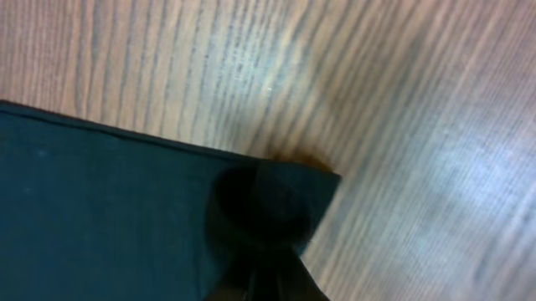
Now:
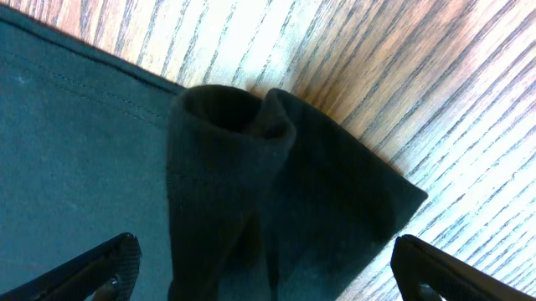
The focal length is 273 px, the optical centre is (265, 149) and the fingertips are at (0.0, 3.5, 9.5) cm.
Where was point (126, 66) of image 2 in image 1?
[109, 129]
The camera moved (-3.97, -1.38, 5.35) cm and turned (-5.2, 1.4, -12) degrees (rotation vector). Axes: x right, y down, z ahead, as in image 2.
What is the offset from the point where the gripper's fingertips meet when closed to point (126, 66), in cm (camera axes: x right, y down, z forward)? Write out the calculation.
In image 1: (109, 129)
Lens distortion: small, but the shift is too small to rely on once the turn is undone
Depth by eye: about 12.1 cm
Right of the camera = (x - centre x) * depth / focal length = (126 - 265) * 12.1 / 273 = -6.2 cm
Down from the camera = (y - centre y) * depth / focal length = (66 - 149) * 12.1 / 273 = -3.7 cm
From the fingertips = (right, down, depth) - fingertips = (-6.2, -3.7, 12.1) - (0.0, 3.5, 9.5) = (-6.2, -7.2, 2.6) cm
Between the fingers? no
